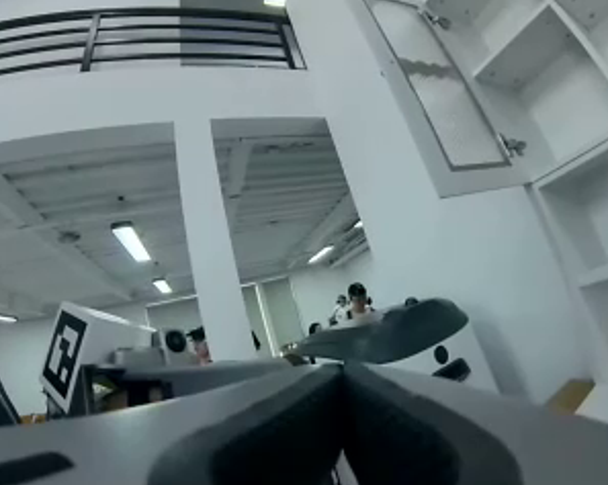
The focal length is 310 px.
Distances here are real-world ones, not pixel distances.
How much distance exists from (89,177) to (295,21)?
2.134 m

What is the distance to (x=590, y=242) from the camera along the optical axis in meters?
0.592

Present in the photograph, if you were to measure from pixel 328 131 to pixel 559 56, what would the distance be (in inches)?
64.90

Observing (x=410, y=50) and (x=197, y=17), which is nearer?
(x=410, y=50)

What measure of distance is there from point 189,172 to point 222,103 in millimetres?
530

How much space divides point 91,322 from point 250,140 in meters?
2.139

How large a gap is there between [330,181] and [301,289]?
3.254 metres

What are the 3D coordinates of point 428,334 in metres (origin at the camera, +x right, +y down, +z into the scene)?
(0.350, 0.269, 0.824)

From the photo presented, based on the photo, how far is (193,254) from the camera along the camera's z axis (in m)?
1.452

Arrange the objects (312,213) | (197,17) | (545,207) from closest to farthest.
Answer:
(545,207) < (197,17) < (312,213)

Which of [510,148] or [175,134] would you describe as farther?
[175,134]

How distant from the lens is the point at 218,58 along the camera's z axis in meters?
2.162

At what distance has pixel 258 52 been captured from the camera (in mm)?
2329

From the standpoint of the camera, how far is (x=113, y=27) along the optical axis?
1928mm

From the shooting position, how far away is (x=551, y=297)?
0.784 metres

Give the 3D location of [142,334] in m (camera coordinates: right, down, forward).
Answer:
(-0.121, 0.070, 0.220)

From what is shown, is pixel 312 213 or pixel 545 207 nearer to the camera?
pixel 545 207

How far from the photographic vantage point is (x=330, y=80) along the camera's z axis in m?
1.817

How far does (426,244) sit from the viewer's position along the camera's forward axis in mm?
1298

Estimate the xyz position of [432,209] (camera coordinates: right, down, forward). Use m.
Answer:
(0.543, -0.134, 1.222)

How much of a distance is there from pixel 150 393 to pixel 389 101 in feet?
4.847

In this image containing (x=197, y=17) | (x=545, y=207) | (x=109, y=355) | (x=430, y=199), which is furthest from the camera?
(x=197, y=17)

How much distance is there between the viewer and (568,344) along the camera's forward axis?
742mm
